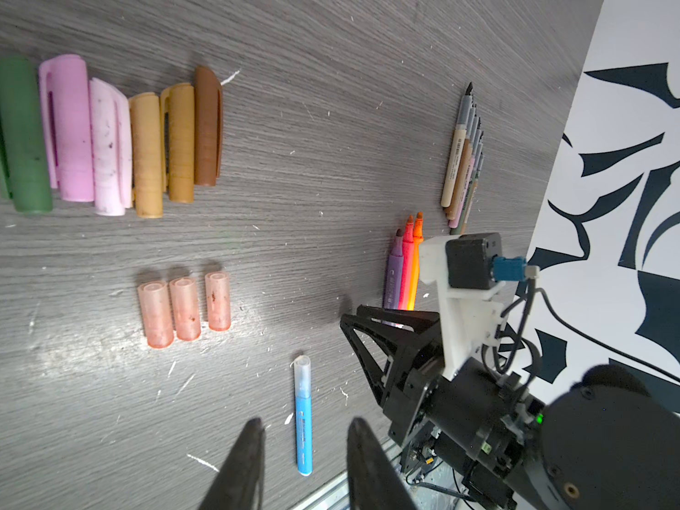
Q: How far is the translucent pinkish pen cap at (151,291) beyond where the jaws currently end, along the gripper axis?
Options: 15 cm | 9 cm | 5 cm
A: 9 cm
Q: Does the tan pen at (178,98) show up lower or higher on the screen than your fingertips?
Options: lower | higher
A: higher
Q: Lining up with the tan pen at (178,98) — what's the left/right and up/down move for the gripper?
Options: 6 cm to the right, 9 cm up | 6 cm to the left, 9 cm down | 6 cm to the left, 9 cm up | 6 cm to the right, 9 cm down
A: 6 cm to the left, 9 cm up
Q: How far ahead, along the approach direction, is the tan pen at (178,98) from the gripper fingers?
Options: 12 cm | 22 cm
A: 12 cm
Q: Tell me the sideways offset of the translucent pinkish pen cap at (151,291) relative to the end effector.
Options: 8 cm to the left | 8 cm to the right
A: 8 cm to the left
